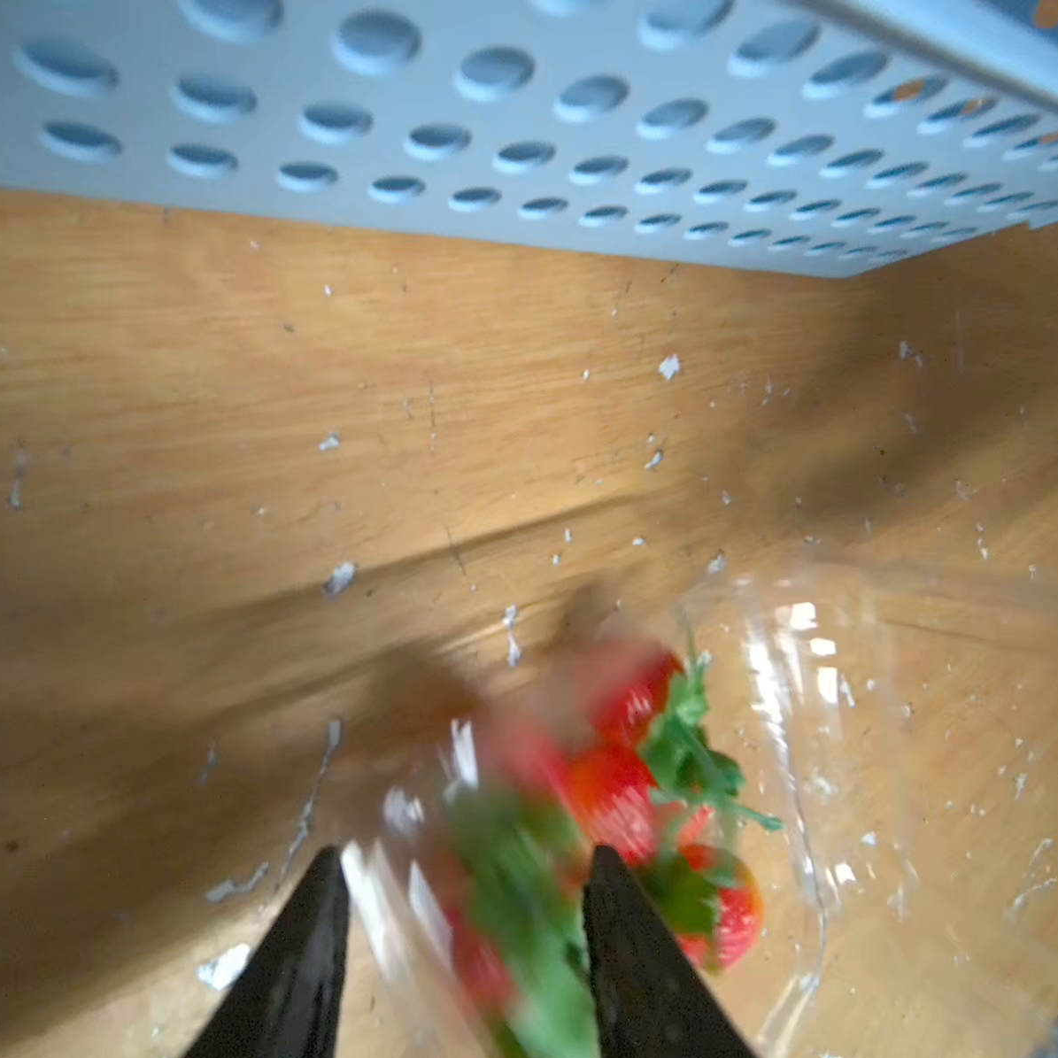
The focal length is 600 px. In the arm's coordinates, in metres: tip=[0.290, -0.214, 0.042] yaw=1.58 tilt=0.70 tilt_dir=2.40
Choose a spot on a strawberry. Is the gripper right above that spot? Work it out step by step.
Strawberry: at (607, 799)
Spot straight below the gripper: (366, 795)
Error right in the picture: about 0.042 m
Error up in the picture: about 0.000 m
Picture right, in the arm's axes = (cos(yaw), sin(yaw)) = (cos(1.58), sin(1.58)) = (-0.009, 1.000)
Picture up, in the arm's axes = (-sin(yaw), cos(yaw)) = (-1.000, -0.009)
Move = error right * picture right + error up * picture up = 0.042 * (-0.009, 1.000) + 0.000 * (-1.000, -0.009) = (0.000, 0.042) m
New position = tip + move = (0.290, -0.214) + (0.000, 0.042) = (0.290, -0.172) m
Length of the move = sqrt(0.000^2 + 0.042^2) = 0.042 m
Lined up (within 0.02 m)? 0.042 >= 0.02, so no
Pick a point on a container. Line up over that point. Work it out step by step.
Container: at (985, 743)
Spot straight below the gripper: (366, 795)
Error right in the picture: about 0.281 m
Error up in the picture: about -0.032 m (as if seen from straight overhead; perspective puts the point's pixel above the landing spot)
Picture right, in the arm's axes = (cos(yaw), sin(yaw)) = (cos(1.58), sin(1.58)) = (-0.009, 1.000)
Picture up, in the arm's axes = (-sin(yaw), cos(yaw)) = (-1.000, -0.009)
Move = error right * picture right + error up * picture up = 0.281 * (-0.009, 1.000) + (-0.032) * (-1.000, -0.009) = (0.029, 0.281) m
New position = tip + move = (0.290, -0.214) + (0.029, 0.281) = (0.319, 0.067) m
Length of the move = sqrt(0.029^2 + 0.281^2) = 0.282 m
Lined up already (within 0.02 m)? 0.282 >= 0.02, so no
